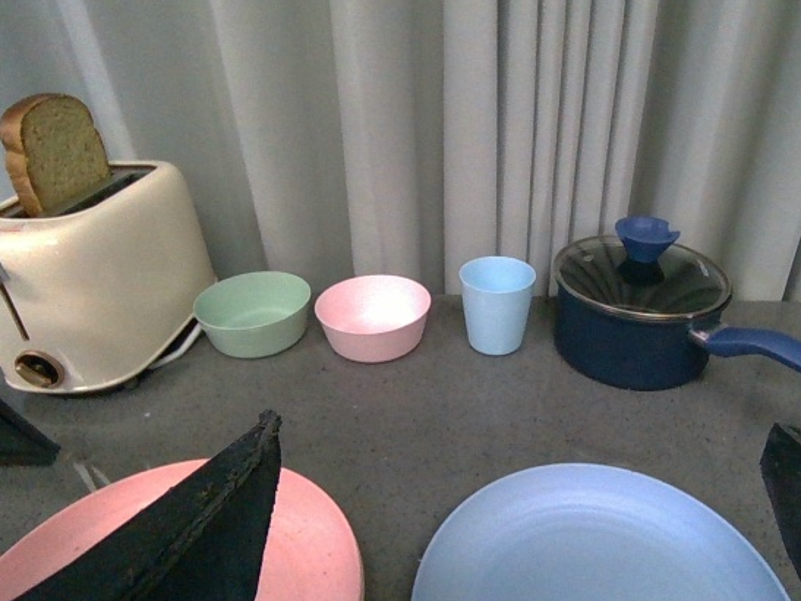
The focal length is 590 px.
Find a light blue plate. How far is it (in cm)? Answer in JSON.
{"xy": [567, 557], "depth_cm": 39.2}
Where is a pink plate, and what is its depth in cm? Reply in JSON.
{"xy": [311, 591], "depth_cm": 35.9}
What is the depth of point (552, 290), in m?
0.703
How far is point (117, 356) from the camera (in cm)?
52.7
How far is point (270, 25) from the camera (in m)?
0.571
